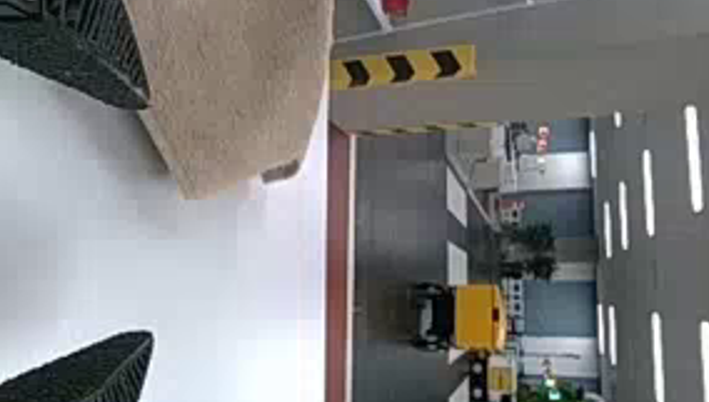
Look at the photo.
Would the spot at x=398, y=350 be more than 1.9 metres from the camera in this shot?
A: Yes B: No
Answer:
A
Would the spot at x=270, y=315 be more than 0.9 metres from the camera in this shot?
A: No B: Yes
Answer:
A
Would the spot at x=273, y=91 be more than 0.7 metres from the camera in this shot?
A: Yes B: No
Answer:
B
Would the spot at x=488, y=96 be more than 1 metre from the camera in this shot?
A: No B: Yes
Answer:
B
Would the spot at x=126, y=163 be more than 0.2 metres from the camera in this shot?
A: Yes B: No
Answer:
A
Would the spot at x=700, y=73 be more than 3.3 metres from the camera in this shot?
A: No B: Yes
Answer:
A
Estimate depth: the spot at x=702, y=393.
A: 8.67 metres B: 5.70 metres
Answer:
B
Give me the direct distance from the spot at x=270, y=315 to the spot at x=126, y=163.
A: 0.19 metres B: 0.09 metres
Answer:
A
